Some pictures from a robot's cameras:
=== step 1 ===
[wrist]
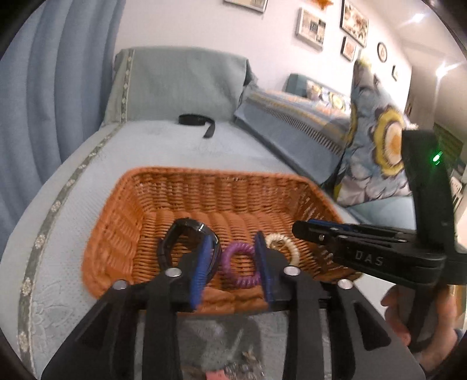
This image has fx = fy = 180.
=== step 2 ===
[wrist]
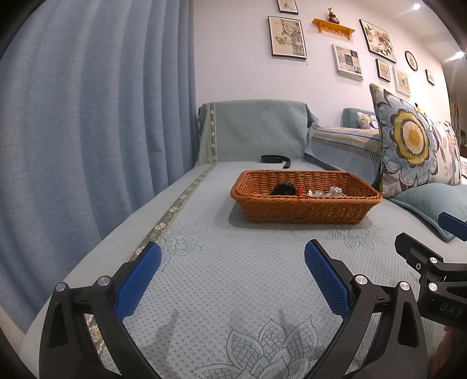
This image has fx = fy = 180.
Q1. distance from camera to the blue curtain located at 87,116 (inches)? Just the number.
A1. 12.9

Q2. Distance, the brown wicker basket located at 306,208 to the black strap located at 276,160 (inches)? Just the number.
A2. 32.8

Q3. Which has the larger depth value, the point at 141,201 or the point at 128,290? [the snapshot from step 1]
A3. point at 141,201

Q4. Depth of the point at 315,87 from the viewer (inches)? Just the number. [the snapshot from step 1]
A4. 39.8

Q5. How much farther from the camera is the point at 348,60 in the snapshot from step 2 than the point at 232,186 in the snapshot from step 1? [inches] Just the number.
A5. 30.7

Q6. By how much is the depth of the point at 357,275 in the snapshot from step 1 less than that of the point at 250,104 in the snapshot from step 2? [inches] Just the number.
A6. 40.4

